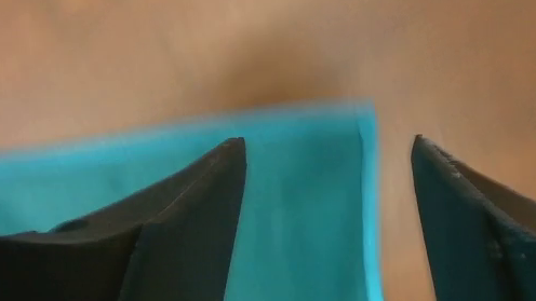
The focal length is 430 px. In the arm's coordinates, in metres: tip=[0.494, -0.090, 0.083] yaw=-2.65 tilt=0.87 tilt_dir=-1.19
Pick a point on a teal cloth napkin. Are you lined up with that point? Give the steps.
Teal cloth napkin: at (305, 270)
Going straight down, the gripper lands at: (312, 130)
Error right in the image ≈ -0.002 m
Error up in the image ≈ -0.072 m
Image right, in the arm's axes = (cos(yaw), sin(yaw)) = (cos(-2.65), sin(-2.65)) = (-0.882, -0.472)
Image up, in the arm's axes = (-sin(yaw), cos(yaw)) = (0.472, -0.882)
Move = error right * image right + error up * image up = -0.002 * (-0.882, -0.472) + (-0.072) * (0.472, -0.882) = (-0.032, 0.064) m
Goal = tip + move = (0.494, -0.090) + (-0.032, 0.064) = (0.462, -0.026) m
Length of the move = sqrt((-0.032)^2 + 0.064^2) = 0.072 m
Lined up (within 0.02 m)? 0.072 >= 0.02, so no
